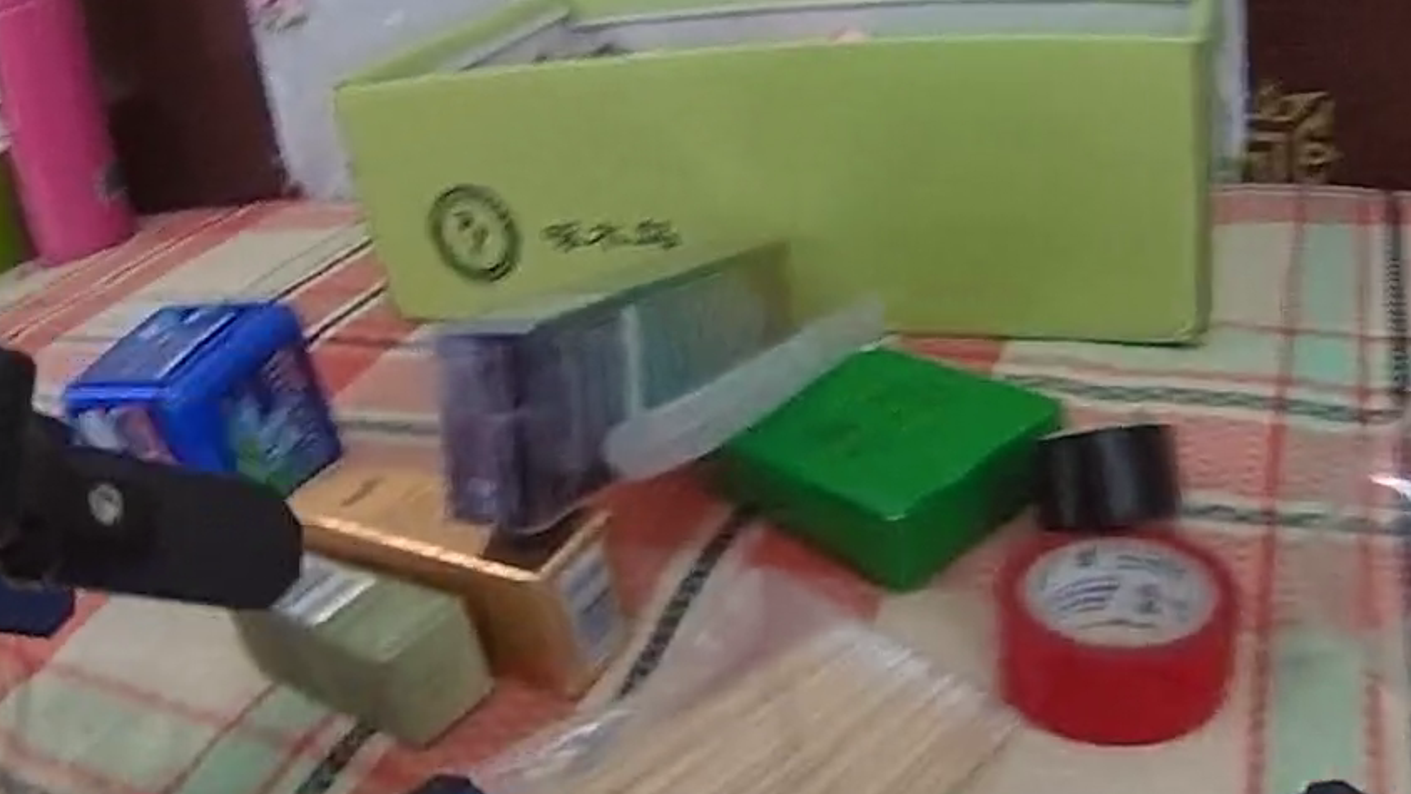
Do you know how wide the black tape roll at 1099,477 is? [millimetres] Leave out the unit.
29

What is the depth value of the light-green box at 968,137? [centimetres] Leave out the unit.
32.8

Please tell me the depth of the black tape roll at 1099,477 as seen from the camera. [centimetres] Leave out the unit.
25.1

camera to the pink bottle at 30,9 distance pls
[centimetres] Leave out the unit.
53.7

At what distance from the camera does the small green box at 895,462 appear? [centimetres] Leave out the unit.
27.5

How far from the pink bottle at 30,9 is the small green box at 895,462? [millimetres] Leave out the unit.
602

